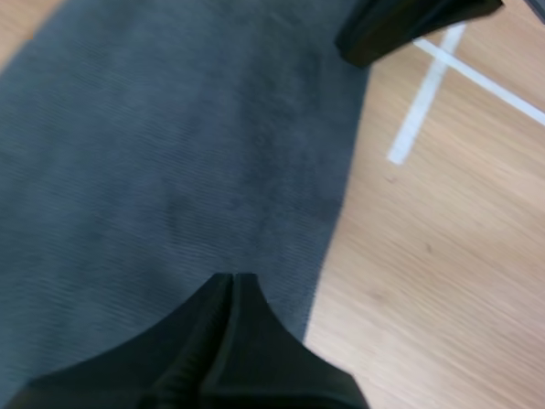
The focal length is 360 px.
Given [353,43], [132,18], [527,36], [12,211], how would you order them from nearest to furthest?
[12,211]
[353,43]
[132,18]
[527,36]

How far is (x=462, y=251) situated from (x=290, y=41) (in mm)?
190

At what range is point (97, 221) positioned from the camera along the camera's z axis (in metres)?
0.191

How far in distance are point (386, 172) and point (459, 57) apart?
15.3cm

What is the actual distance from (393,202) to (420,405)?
122 mm

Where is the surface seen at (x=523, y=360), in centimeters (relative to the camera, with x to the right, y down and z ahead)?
(15.5, 9.6, 21.9)

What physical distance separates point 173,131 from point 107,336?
0.391 ft

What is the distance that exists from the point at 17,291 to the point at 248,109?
0.161 m

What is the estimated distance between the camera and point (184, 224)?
201mm

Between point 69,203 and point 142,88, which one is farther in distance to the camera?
point 142,88

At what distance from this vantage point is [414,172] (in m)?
0.255

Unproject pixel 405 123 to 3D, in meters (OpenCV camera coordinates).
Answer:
(0.102, -0.062, 0.269)

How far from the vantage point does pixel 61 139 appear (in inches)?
7.96

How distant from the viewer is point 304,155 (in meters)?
0.228

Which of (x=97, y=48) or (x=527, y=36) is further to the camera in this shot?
(x=527, y=36)

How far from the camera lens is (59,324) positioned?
171 millimetres

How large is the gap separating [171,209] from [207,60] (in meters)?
0.107

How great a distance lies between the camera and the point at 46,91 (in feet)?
0.690

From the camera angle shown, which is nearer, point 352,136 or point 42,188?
point 42,188

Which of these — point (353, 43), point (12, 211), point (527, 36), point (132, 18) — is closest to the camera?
point (12, 211)

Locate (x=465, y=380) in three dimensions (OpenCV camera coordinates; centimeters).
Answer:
(11.3, 10.3, 20.8)

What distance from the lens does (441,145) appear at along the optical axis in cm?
27.0

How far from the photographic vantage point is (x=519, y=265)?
244 mm
